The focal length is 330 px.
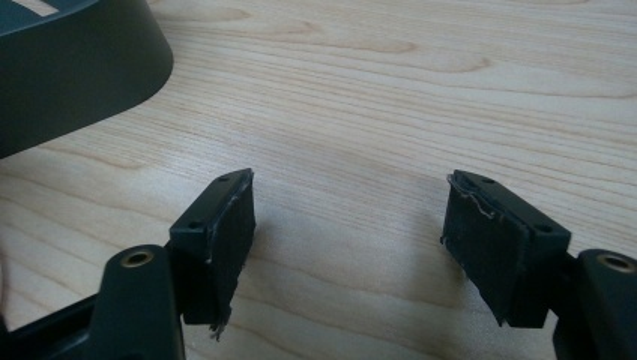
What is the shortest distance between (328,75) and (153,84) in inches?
2.91

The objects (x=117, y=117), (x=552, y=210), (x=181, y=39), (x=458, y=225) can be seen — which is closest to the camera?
(x=458, y=225)

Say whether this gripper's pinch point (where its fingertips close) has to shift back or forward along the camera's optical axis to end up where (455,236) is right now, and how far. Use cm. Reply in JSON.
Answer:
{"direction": "back", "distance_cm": 2.7}

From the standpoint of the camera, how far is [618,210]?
0.360 feet

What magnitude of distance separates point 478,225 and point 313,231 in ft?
0.165

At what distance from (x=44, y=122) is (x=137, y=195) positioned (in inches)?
1.88

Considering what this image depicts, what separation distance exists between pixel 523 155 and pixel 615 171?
0.032 meters

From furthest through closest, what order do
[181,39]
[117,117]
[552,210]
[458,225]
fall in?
[181,39], [117,117], [552,210], [458,225]

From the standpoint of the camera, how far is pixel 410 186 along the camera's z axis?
0.377ft

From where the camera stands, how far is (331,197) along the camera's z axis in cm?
11.3

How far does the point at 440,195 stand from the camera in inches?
4.44

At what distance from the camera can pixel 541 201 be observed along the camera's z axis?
112 millimetres

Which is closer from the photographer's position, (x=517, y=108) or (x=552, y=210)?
(x=552, y=210)

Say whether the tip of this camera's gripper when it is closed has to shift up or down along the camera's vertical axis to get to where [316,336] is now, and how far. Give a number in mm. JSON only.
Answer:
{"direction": "down", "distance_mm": 36}

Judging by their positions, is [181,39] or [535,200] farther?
[181,39]

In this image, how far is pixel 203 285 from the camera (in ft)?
0.215

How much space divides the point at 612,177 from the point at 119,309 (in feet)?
0.502

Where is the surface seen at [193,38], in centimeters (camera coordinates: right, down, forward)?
(-5.9, -6.8, 15.5)

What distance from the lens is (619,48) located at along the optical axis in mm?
148

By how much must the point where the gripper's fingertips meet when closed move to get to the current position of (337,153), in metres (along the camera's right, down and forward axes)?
(-0.002, -0.018, 0.010)

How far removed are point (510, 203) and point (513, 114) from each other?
0.077 m

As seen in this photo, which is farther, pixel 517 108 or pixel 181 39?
pixel 181 39

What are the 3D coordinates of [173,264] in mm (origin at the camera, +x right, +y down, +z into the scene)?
(-28, 17, 64)

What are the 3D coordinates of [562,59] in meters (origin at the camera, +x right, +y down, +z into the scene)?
(0.110, -0.055, 0.145)

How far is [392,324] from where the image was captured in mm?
93

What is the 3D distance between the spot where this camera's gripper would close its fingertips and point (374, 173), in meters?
0.017

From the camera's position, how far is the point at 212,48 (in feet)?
0.495
